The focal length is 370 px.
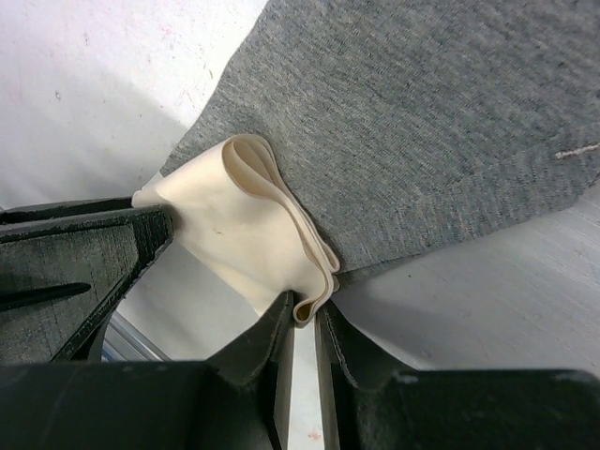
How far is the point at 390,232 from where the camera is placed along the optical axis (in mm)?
119

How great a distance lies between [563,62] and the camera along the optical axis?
3.06 inches

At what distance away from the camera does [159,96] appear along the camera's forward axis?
14.8 centimetres

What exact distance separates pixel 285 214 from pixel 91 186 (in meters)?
0.145

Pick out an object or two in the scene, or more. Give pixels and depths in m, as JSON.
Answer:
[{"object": "grey cloth", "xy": [423, 122], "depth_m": 0.099}, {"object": "beige folds", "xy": [235, 216], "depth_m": 0.127}]

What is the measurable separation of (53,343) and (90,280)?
2.5 centimetres

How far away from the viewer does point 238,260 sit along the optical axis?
0.139m

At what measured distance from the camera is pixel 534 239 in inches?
3.80

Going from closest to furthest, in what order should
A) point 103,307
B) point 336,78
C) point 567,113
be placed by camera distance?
point 567,113 → point 336,78 → point 103,307

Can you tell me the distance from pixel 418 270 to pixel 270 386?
0.222 feet

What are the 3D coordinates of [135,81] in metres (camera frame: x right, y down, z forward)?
(-0.072, -0.062, 0.152)

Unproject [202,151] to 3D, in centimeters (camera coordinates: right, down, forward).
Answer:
(-4.2, -3.1, 14.5)

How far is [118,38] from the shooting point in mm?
147

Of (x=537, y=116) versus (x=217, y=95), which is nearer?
(x=537, y=116)

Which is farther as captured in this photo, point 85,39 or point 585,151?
point 85,39

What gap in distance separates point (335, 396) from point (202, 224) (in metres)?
0.086

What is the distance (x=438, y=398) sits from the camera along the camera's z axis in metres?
0.032

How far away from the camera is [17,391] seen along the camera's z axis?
3.2cm
